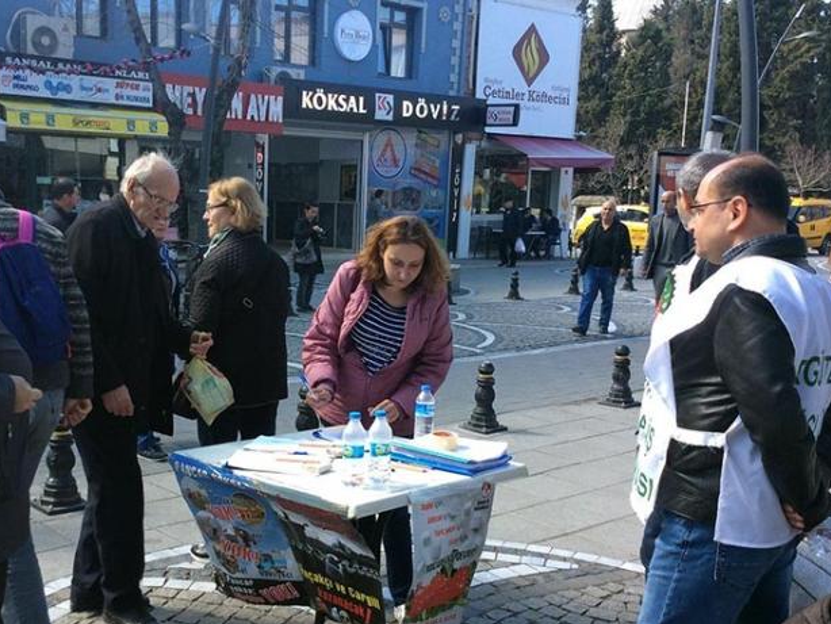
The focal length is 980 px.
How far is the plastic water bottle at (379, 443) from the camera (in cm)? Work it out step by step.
Opposite edges: (381, 408), (377, 488)
Physical span ≈ 29.9 cm
Span in the image = √((381 - 377)² + (488 - 408)²) = 80 px
Distance from the camera = focal length · physical span / span in the image = 980 · 29.9 / 80 = 366.3 cm
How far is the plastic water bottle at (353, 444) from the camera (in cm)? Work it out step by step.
Opposite edges: (355, 411), (350, 485)
Physical span ≈ 28.3 cm
Span in the image = √((355 - 350)² + (485 - 411)²) = 74 px
Distance from the camera = focal length · physical span / span in the image = 980 · 28.3 / 74 = 374.8 cm
